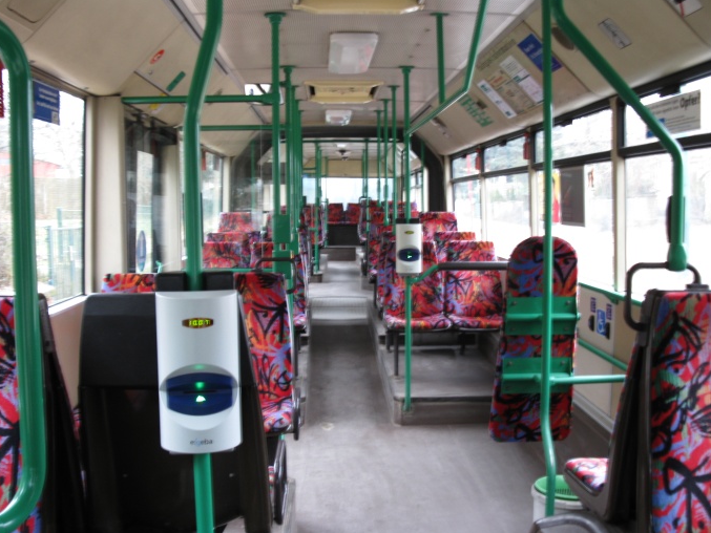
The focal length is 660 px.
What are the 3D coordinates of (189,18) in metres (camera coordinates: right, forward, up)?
(-0.97, 3.84, 1.45)

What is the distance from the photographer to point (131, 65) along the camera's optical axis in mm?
3853

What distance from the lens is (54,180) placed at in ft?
12.1

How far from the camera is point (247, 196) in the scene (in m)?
8.07

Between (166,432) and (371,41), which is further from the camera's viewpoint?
(371,41)

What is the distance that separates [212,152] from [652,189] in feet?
15.4

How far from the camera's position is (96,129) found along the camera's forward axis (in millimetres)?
4076

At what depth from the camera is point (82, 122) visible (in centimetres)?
401

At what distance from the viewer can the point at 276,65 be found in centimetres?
400

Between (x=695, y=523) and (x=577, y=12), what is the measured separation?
101 inches

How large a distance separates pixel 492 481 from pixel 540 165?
2.70m

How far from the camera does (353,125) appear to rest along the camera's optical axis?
976 cm

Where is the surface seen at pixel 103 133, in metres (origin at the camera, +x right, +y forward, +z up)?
(-1.58, 4.10, 0.83)

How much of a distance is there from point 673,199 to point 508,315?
1155 mm

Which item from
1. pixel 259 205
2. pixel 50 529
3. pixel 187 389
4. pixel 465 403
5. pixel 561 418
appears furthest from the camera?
pixel 259 205

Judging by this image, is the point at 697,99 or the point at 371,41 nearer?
the point at 697,99

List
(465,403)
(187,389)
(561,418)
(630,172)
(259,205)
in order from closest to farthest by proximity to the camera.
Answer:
(187,389) → (561,418) → (630,172) → (465,403) → (259,205)

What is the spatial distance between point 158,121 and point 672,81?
11.2ft

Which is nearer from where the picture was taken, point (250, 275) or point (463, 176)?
point (250, 275)

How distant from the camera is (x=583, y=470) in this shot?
2004 mm

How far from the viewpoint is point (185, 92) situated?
508 cm

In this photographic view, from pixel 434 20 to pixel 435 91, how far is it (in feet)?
8.77

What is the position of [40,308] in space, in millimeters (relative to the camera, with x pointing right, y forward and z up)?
(-642, 1337, -87)
